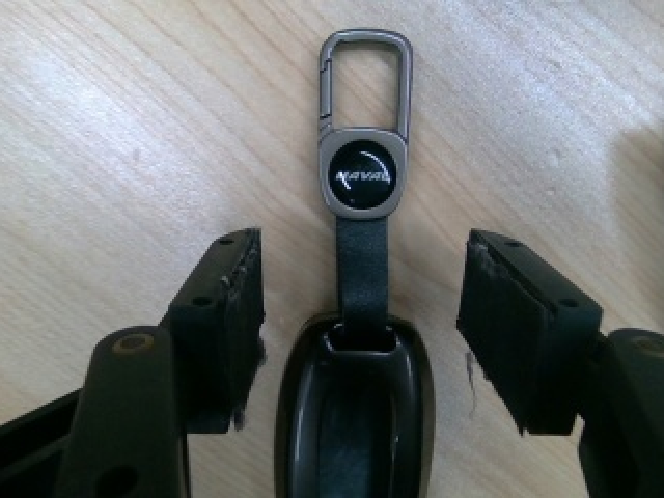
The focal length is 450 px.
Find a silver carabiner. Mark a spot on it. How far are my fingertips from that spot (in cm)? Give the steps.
Where the fingertips would meet: pixel (362, 275), depth ≈ 11.2 cm
Silver carabiner: pixel (362, 152), depth ≈ 10.2 cm
Ahead = object depth - fingertip depth = 10.2 - 11.2 = -1.0 cm
Right of the fingertips ≈ -0.1 cm
Down from the fingertips ≈ -2.8 cm
Straight-line distance = sqrt(ahead^2 + right^2 + down^2) = sqrt((-1.0)^2 + (-0.1)^2 + (-2.8)^2) = 3.0 cm
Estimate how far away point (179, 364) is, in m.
0.069
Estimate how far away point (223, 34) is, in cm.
10.5
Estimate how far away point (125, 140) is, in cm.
11.1
